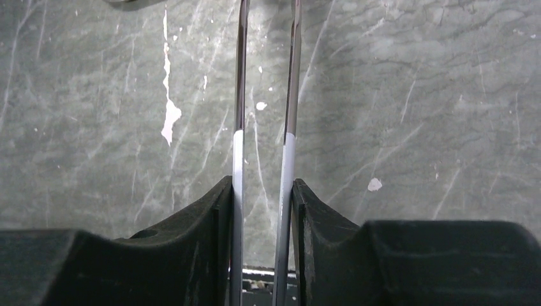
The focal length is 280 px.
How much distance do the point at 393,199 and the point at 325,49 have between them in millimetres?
124

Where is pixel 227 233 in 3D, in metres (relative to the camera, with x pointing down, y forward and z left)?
(0.036, 0.124, 0.022)

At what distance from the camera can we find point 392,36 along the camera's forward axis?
7.80 inches

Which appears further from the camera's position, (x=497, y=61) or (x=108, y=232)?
(x=108, y=232)

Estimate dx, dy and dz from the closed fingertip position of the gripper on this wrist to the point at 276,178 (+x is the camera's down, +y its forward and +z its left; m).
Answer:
(0.003, 0.074, -0.007)

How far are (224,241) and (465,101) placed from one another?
18.5 centimetres

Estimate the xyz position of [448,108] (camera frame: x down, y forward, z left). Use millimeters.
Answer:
(-31, 193, -122)

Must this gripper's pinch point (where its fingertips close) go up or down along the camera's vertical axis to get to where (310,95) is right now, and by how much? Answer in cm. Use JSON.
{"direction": "up", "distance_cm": 6.2}

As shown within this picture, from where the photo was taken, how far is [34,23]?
265mm

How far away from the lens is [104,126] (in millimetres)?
256

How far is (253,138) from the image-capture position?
0.225 metres

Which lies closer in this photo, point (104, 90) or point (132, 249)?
point (132, 249)

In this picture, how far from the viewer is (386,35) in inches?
7.83

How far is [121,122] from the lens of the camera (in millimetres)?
251

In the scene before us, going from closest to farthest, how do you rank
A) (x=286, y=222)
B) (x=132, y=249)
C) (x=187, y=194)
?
1. (x=132, y=249)
2. (x=286, y=222)
3. (x=187, y=194)

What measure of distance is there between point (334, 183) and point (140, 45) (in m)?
0.205

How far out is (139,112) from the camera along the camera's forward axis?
247 millimetres

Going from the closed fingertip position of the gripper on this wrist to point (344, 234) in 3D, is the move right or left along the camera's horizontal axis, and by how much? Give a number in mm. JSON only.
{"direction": "right", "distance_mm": 24}

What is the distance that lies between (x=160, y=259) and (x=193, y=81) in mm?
202

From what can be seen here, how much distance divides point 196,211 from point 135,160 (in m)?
0.183

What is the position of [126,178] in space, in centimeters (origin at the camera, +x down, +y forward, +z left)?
(2.5, 25.4, 13.7)

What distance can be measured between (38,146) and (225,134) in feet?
0.659

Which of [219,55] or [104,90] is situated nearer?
[219,55]

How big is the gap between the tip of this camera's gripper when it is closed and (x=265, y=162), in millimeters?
76

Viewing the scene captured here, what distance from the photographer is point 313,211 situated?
97 millimetres

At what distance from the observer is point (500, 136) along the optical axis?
0.187 m

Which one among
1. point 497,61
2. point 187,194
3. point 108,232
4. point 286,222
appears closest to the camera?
point 286,222
